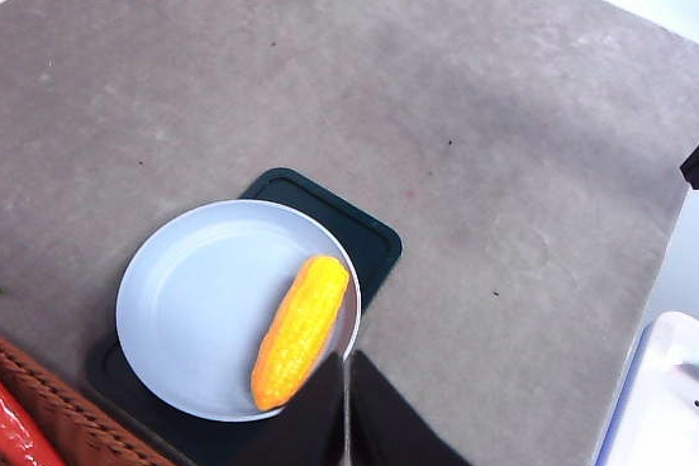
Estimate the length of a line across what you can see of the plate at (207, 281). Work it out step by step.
Real span: about 20.6 cm
Edge pixels: (142, 381), (328, 232)
Apparent span = sqrt((328 - 142)^2 + (381 - 232)^2) = 238 px
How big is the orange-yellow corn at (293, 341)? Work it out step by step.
Real span: about 14.1 cm
Edge pixels: (260, 407), (335, 258)
Apparent span = sqrt((335 - 260)^2 + (407 - 258)^2) = 167 px
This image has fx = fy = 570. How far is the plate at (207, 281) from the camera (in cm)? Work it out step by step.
Depth = focal length * real span / apparent span = 570 * 20.6 / 238 = 49.3 cm
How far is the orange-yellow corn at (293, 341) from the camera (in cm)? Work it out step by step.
Depth = focal length * real span / apparent span = 570 * 14.1 / 167 = 48.1 cm
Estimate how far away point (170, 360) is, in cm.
47.6
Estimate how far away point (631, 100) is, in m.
0.73
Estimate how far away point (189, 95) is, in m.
0.65
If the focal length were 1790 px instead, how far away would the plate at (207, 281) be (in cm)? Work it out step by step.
Depth = focal length * real span / apparent span = 1790 * 20.6 / 238 = 154.9 cm
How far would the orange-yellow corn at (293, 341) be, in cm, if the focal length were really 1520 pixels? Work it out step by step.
Depth = focal length * real span / apparent span = 1520 * 14.1 / 167 = 128.3 cm
